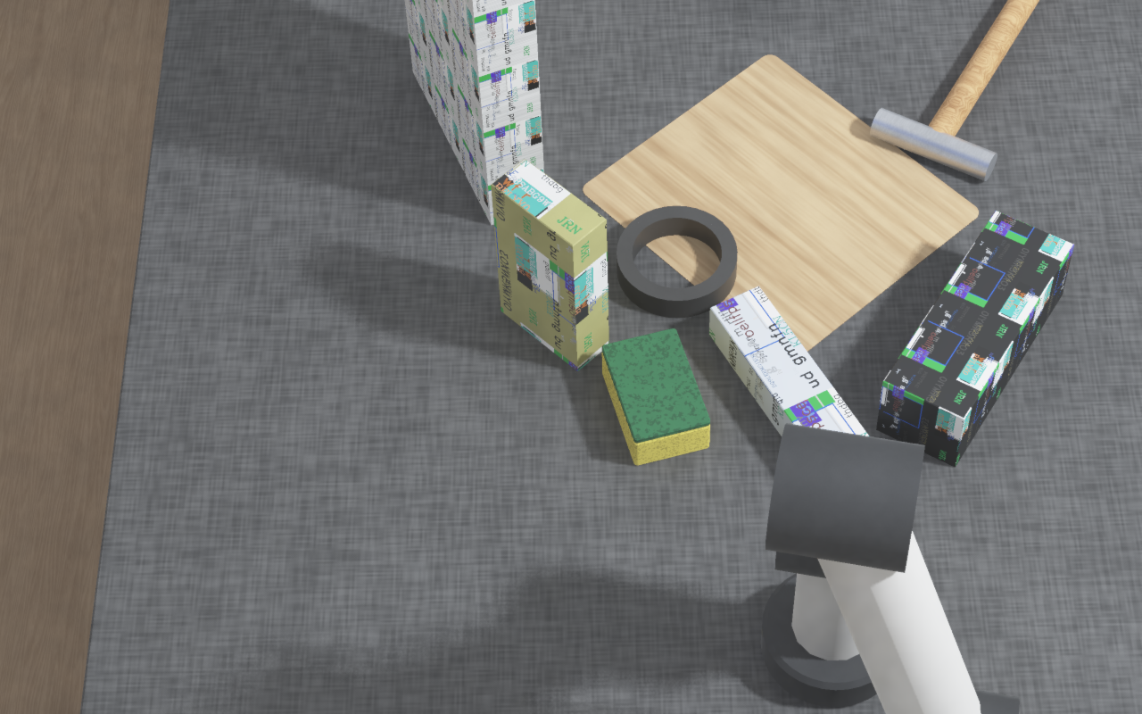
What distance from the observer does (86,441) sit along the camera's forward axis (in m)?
2.905

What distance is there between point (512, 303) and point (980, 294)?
15.18 inches

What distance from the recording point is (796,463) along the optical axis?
4.872 feet

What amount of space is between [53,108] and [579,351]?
4.825ft

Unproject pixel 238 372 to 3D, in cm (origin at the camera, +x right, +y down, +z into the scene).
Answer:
(-27.7, 1.3, 200.1)

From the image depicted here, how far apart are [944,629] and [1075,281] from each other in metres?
0.535

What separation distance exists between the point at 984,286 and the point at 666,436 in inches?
11.31

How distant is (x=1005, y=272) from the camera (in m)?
1.955

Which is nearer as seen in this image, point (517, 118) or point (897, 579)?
point (897, 579)

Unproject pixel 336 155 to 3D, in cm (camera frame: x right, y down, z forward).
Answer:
(-20.9, -17.9, 213.8)

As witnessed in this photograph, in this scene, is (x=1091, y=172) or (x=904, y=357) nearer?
(x=904, y=357)

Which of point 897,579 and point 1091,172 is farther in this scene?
point 1091,172

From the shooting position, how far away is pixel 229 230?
2090 millimetres

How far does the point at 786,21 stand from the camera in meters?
2.219

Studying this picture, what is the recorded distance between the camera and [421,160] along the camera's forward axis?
2132 mm

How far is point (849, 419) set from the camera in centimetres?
191.1

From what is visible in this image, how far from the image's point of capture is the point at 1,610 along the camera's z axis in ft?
9.090
